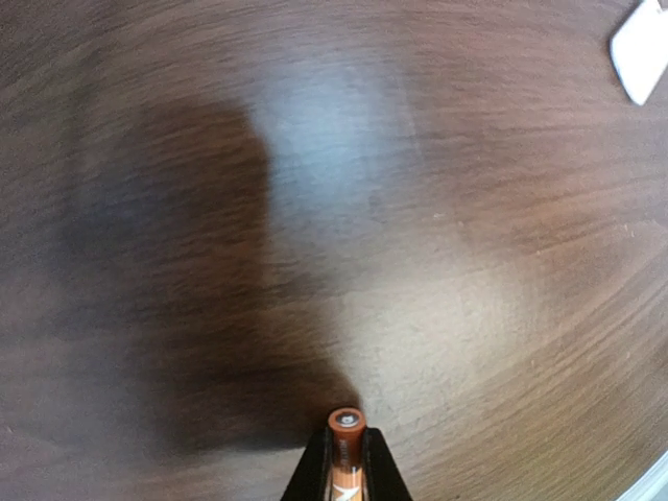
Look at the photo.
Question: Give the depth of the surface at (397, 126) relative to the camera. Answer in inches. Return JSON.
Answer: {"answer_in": 3.1}

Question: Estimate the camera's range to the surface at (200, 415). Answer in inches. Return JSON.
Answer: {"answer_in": 3.4}

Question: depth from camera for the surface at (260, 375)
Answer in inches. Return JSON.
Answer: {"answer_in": 3.4}

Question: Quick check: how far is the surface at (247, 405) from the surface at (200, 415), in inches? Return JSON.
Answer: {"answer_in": 0.6}

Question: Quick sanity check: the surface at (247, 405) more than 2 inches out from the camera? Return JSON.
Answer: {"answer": true}

